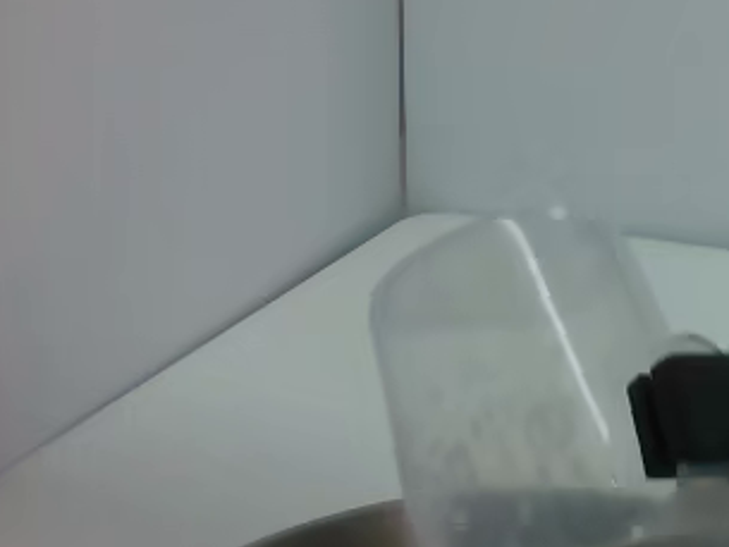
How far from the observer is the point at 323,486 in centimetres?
57.2

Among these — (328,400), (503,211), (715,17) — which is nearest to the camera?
(328,400)

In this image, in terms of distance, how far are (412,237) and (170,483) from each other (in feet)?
1.02

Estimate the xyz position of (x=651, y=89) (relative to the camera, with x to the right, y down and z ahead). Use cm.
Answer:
(15.9, -10.2, 80.9)

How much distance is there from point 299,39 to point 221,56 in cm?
7.6

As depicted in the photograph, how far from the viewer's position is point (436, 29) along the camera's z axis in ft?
2.81

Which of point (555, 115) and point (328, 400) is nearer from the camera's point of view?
point (328, 400)

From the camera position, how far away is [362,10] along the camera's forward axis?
0.81 metres

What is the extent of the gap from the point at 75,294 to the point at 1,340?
0.05 meters

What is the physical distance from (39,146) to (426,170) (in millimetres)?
351

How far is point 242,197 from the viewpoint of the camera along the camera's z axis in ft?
2.38

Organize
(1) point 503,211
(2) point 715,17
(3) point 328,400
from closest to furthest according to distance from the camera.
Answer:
(3) point 328,400 → (2) point 715,17 → (1) point 503,211

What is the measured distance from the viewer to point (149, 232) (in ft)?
2.16

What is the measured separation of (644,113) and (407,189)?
0.16 meters

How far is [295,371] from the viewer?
0.68 metres

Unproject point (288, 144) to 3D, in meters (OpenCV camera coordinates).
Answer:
(-0.040, -0.067, 0.758)

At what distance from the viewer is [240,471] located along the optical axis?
587 mm

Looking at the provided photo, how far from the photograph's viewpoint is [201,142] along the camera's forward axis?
685 mm

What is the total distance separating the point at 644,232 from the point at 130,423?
34.8cm

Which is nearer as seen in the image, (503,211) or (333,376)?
(333,376)

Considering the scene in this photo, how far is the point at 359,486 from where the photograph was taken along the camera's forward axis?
57.1 cm

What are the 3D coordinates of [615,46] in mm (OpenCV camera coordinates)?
(139, -126, 811)
